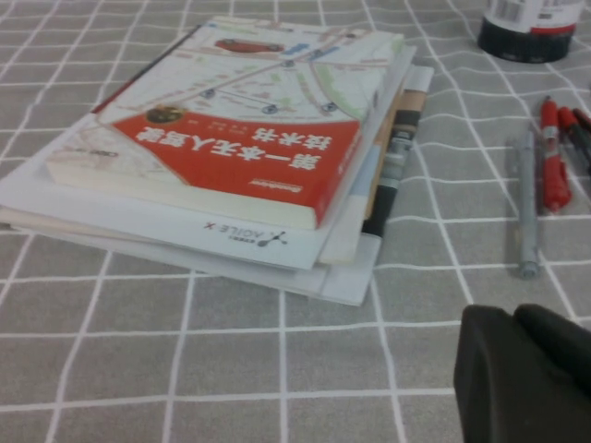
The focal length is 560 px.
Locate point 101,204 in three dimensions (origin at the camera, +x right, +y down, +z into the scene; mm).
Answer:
(-110, -14, 328)

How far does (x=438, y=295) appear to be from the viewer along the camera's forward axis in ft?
0.958

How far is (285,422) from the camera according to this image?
23.9cm

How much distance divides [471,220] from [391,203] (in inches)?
1.90

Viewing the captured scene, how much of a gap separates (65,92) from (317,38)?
0.713ft

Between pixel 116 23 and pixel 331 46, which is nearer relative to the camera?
pixel 331 46

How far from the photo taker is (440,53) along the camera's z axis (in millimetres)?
520

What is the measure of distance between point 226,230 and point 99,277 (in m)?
0.074

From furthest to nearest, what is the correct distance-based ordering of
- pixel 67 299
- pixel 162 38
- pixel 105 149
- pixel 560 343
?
pixel 162 38, pixel 105 149, pixel 67 299, pixel 560 343

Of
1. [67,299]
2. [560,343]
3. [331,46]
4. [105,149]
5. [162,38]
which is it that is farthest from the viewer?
[162,38]

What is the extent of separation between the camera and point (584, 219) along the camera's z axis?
13.26 inches

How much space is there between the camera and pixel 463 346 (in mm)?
116

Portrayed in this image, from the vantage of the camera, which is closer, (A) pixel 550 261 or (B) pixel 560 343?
(B) pixel 560 343

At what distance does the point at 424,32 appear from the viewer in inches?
21.96

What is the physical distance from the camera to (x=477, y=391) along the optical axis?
0.338ft

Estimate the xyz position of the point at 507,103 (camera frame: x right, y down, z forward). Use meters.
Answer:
(0.171, -0.099, 0.444)

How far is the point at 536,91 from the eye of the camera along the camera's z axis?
45.8 cm

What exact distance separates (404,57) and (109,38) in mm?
298

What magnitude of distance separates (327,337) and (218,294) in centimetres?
6.3

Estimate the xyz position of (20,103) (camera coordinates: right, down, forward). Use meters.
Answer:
(-0.221, -0.103, 0.464)

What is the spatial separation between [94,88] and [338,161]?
261mm

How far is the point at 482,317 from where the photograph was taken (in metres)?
0.106
